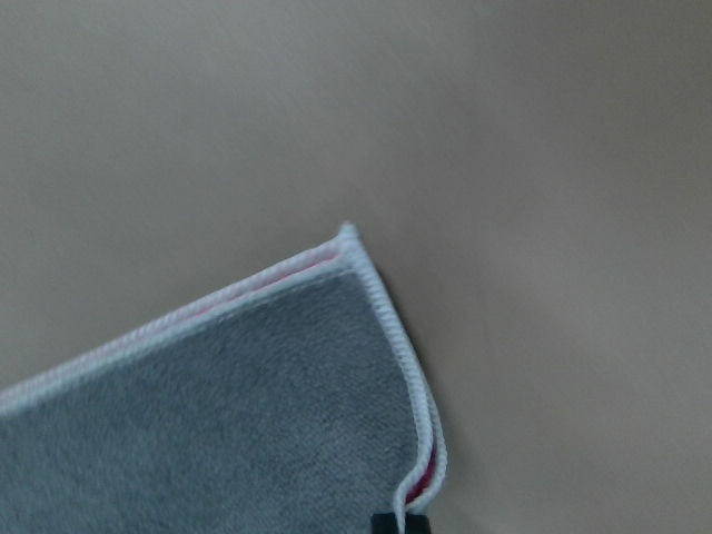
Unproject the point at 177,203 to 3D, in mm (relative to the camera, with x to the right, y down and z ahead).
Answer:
(-66, -23, 189)

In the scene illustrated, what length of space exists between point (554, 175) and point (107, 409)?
0.616 ft

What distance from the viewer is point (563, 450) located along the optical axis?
19.7 centimetres

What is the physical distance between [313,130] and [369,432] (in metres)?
0.112

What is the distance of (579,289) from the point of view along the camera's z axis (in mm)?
185

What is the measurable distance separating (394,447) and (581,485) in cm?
7.6

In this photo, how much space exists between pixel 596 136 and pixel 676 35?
40 millimetres

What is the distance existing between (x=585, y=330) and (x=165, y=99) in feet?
0.568

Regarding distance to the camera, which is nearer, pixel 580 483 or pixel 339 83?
pixel 339 83

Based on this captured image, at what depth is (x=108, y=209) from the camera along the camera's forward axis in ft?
0.626

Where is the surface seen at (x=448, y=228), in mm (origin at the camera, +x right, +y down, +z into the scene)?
(33, -13, 184)

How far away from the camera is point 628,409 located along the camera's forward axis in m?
0.192

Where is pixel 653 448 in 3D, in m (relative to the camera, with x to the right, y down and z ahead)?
(0.113, 0.070, 0.194)

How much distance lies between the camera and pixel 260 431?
194 millimetres

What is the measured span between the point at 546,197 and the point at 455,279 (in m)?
0.043

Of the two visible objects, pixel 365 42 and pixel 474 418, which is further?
pixel 474 418

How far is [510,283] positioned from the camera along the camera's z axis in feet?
0.611

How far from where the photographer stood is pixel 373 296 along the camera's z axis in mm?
187

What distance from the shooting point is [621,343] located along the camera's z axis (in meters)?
0.187

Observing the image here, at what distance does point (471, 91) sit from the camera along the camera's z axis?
6.89 inches
